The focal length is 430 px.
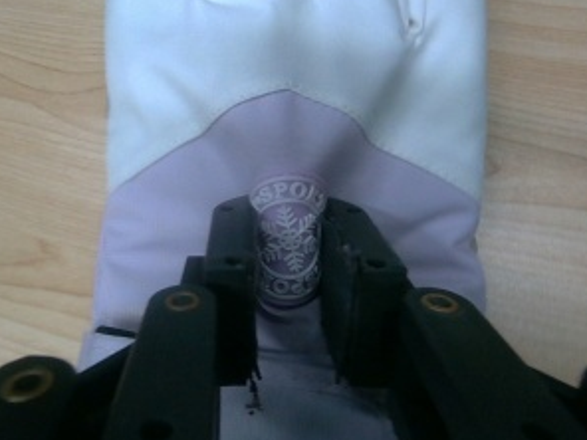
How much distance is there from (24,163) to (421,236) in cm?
13.6

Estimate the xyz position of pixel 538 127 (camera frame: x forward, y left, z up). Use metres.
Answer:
(0.141, -0.075, 0.029)

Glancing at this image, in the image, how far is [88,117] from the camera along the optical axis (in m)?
0.151

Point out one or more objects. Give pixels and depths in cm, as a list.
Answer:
- round snowflake badge (290, 248): 8.7 cm

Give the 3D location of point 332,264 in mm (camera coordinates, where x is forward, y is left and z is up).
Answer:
(83, -7, -8)

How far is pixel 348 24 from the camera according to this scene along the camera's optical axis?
9.2 centimetres

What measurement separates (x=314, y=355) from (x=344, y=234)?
25 mm

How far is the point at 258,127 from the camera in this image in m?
0.087

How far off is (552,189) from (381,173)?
0.222 ft

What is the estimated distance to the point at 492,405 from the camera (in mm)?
53

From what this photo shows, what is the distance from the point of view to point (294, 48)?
88 millimetres

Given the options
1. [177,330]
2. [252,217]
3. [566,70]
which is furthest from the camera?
[566,70]

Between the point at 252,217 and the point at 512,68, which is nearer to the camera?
the point at 252,217

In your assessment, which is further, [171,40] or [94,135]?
[94,135]

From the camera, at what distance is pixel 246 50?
0.290ft

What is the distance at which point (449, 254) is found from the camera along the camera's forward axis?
10.2 cm

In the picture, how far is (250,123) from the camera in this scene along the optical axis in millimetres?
87

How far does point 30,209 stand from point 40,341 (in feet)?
0.151
